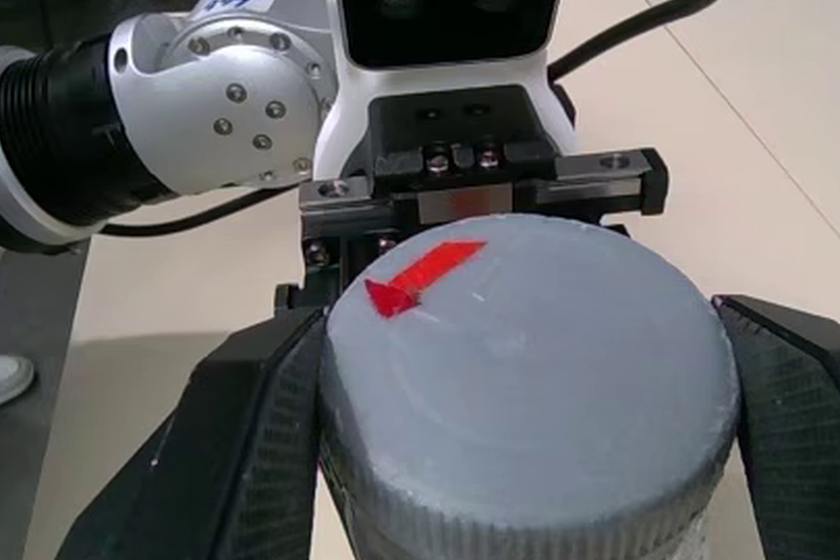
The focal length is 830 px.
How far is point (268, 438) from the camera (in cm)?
7.1
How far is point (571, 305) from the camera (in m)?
0.099
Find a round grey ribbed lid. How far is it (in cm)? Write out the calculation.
Pixel: (529, 424)
Edge pixels: (324, 398), (737, 398)
Span in the image = 737 − 324 = 413 px
True span ≈ 4.5 cm
Depth = focal length × true span ÷ span in the image = 830 × 4.5 ÷ 413 = 9.0 cm
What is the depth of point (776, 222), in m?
0.475
